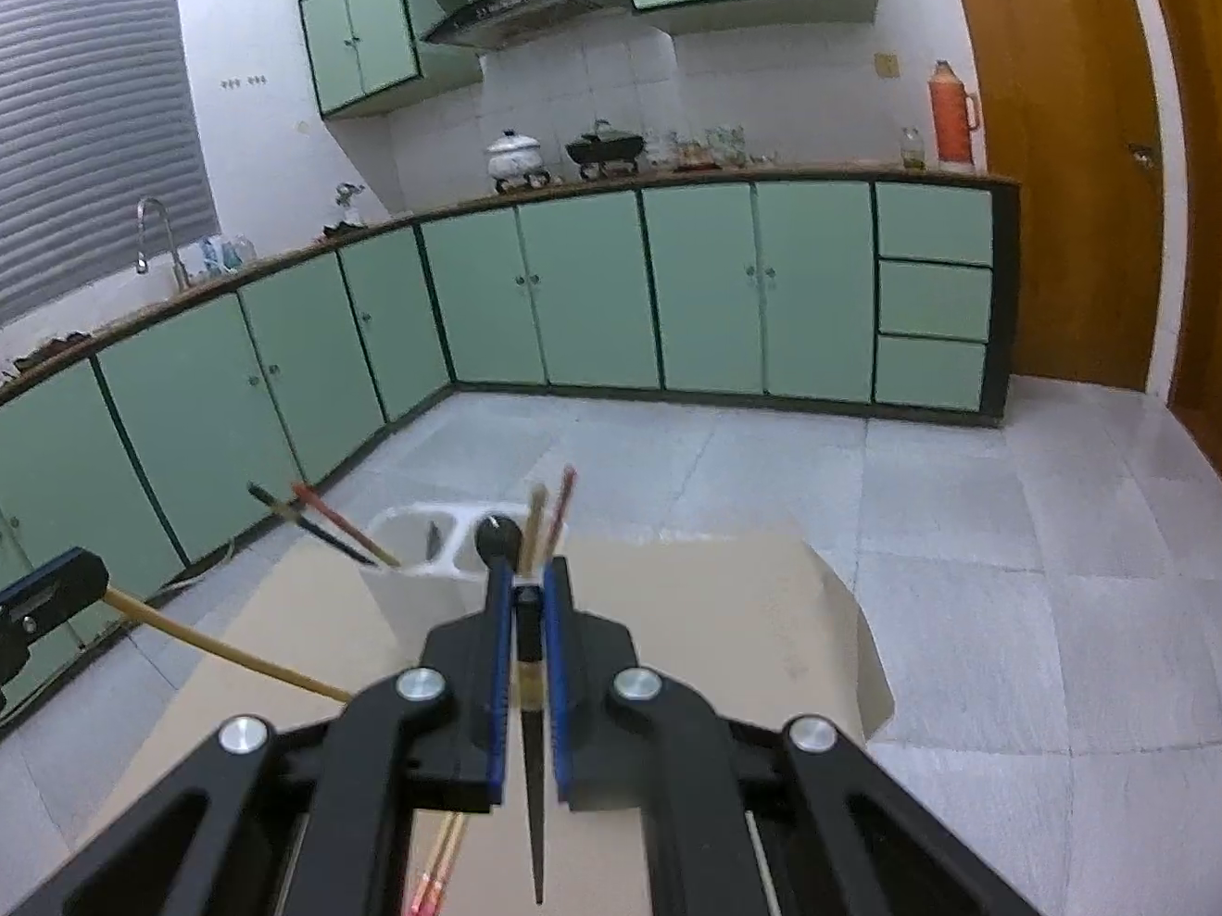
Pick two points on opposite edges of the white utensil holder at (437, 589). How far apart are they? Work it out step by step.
Actual size ≈ 12.0 cm
Edges: (377, 604), (502, 503)
Size in pixels = sqrt((502 - 377)^2 + (604 - 503)^2) = 161 px
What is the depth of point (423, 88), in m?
2.119
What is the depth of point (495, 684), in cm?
8.1
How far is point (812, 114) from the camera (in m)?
1.631
